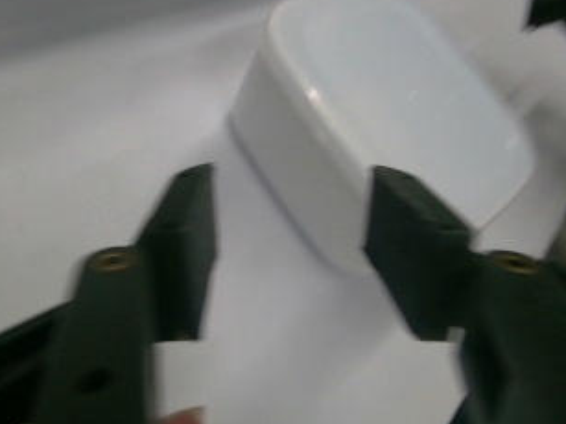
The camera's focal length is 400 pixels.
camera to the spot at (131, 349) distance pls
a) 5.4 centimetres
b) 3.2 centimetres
a
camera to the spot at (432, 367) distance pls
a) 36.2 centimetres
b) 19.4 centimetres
b
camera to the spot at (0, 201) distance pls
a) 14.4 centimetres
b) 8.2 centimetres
a
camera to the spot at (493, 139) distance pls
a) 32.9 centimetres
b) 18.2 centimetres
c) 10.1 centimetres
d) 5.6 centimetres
b
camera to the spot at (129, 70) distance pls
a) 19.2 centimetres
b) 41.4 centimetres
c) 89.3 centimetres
a
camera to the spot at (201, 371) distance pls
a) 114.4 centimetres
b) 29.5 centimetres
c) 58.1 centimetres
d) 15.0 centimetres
d
